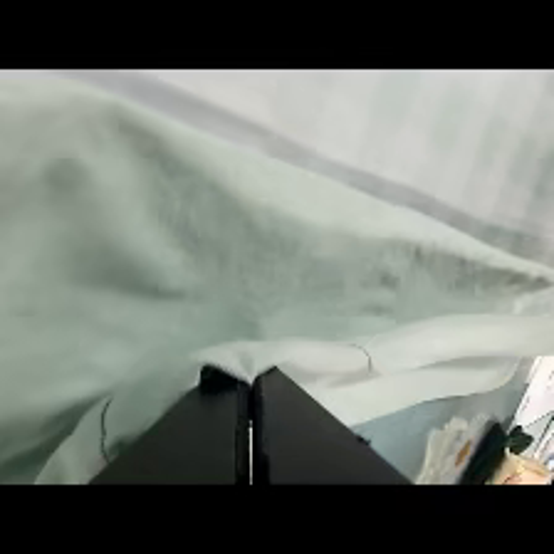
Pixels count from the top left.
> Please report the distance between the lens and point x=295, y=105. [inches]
10.7 inches, roughly.
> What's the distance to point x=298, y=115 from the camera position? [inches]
Maybe 10.9 inches.
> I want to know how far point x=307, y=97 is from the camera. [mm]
Its depth is about 277 millimetres.
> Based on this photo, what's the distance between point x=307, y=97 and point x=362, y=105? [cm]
Close to 4.3 centimetres.
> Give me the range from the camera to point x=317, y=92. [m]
I'd estimate 0.280 metres.
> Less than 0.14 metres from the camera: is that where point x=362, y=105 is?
Nope
